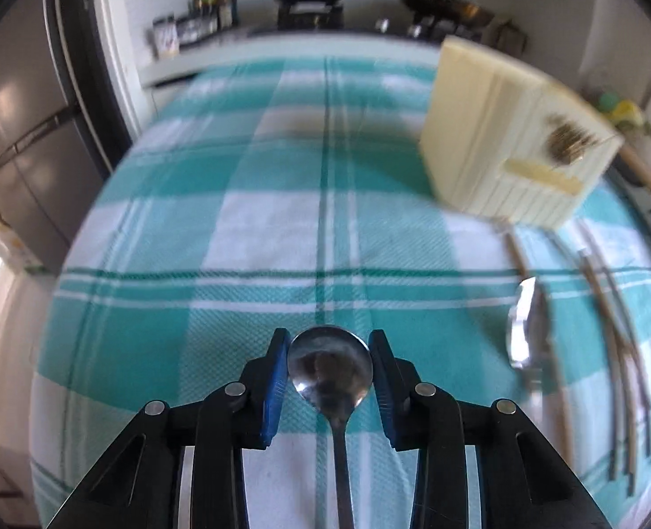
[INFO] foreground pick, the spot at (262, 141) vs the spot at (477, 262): The spot at (477, 262)
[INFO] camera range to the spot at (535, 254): 188 millimeters
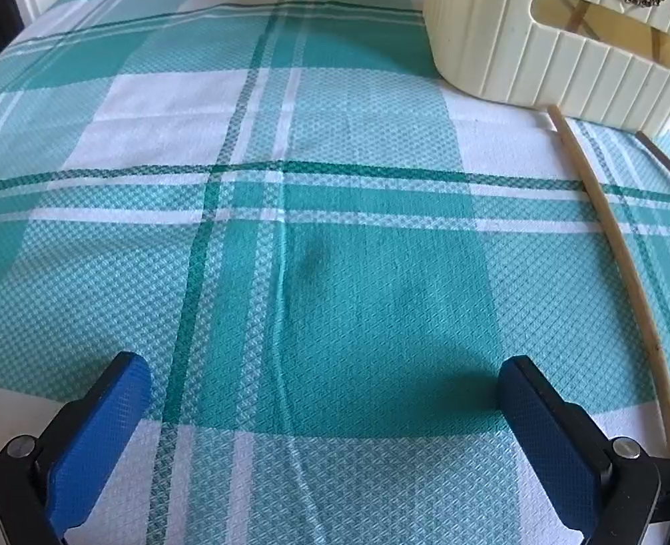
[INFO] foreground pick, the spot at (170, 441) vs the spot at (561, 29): The spot at (170, 441)
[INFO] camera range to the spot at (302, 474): 98 millimeters
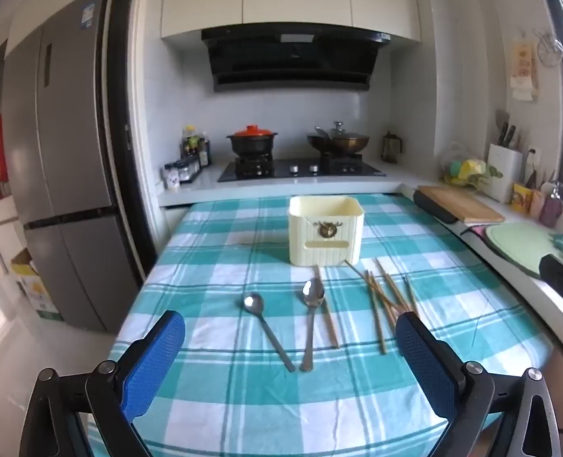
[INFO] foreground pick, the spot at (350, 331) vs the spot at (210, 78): The spot at (350, 331)
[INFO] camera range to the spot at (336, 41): 989 millimeters
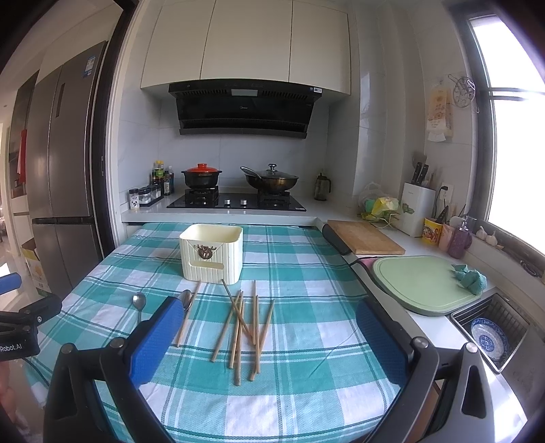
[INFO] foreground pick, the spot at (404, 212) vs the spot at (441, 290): The spot at (441, 290)
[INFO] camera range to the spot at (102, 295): 414 millimeters
